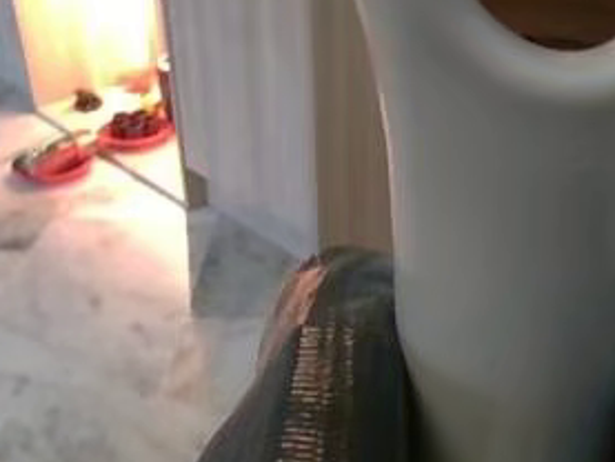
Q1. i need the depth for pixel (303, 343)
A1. 7.2 cm

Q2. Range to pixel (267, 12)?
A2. 133.7 cm

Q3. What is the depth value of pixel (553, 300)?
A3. 6.4 cm

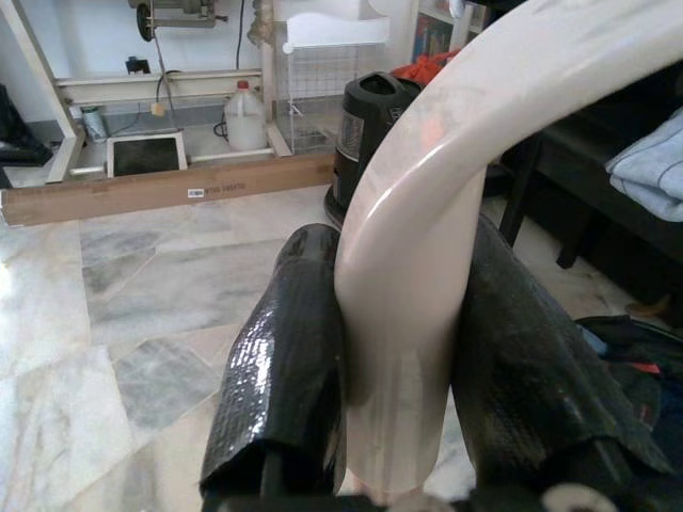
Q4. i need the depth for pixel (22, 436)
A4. 76.3 cm

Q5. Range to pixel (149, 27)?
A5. 114.3 cm

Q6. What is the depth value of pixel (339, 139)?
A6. 115.9 cm

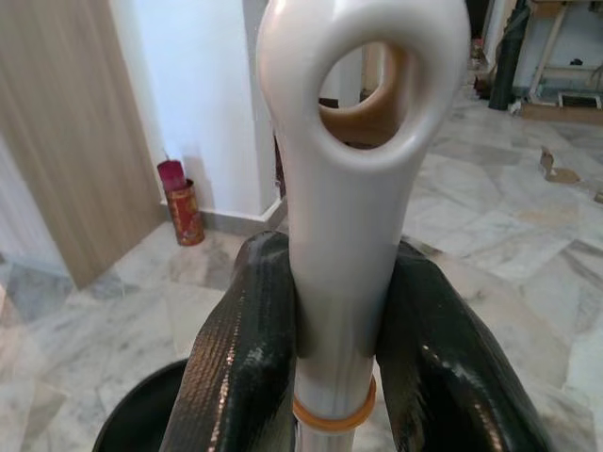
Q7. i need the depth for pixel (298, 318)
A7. 7.7 cm

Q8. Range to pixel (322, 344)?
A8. 7.8 cm

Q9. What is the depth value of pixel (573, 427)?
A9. 82.8 cm

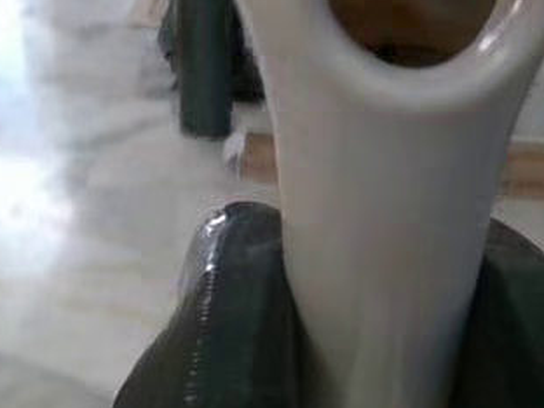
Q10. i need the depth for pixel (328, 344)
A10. 7.6 cm

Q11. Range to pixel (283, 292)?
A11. 7.3 cm

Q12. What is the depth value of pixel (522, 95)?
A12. 6.1 cm

